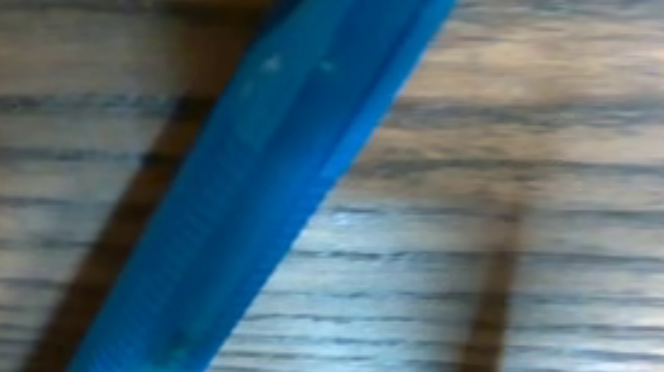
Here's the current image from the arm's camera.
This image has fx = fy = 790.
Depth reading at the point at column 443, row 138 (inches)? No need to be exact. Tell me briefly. Looks like 3 inches.
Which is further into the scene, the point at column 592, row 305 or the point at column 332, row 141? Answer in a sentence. The point at column 592, row 305 is further.
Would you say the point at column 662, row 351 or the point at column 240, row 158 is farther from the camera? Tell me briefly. the point at column 662, row 351
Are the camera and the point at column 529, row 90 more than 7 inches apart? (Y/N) N
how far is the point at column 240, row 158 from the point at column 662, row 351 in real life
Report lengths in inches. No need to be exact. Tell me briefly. Looks like 2 inches.
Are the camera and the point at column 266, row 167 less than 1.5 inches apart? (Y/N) N
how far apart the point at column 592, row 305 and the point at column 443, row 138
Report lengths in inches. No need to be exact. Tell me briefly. ~1 inch
